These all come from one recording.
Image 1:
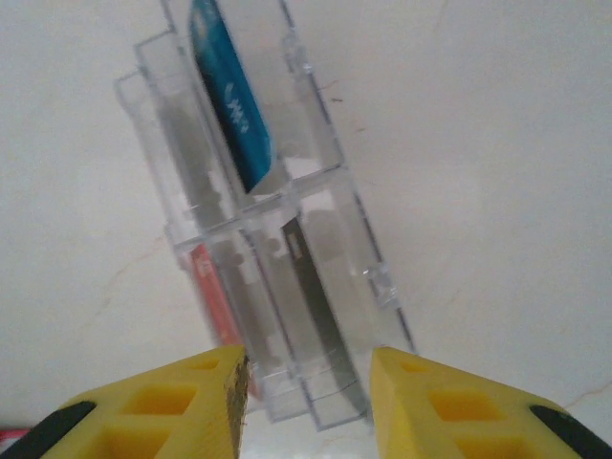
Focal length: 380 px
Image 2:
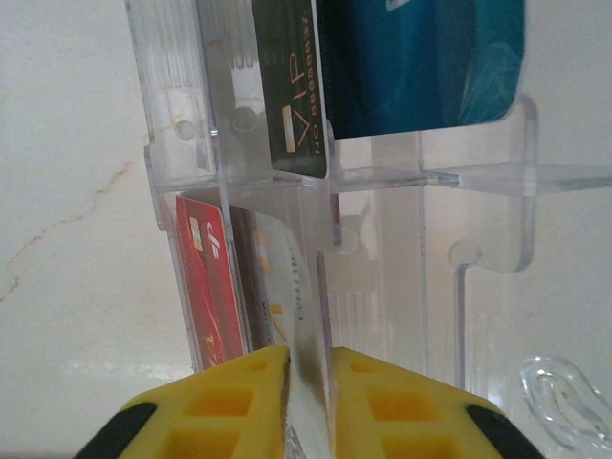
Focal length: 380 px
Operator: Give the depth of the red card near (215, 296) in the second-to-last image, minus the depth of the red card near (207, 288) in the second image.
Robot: 9.6 centimetres
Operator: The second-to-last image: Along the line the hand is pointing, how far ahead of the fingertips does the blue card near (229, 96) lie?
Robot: Approximately 10.0 centimetres
